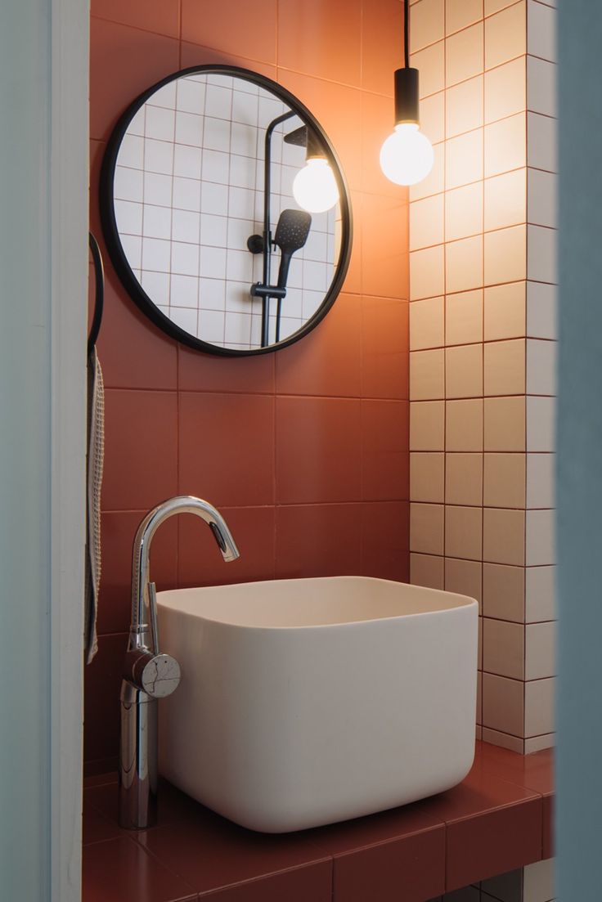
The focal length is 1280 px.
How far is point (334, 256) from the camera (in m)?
2.179
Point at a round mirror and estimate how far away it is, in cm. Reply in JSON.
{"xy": [225, 212], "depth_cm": 205.3}
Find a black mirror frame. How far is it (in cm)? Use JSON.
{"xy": [119, 248], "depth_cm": 193.3}
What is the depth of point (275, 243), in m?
2.103
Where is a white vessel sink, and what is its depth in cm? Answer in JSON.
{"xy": [316, 698], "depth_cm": 166.1}
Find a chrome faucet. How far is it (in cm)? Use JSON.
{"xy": [151, 666], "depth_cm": 170.3}
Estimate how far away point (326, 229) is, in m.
2.169
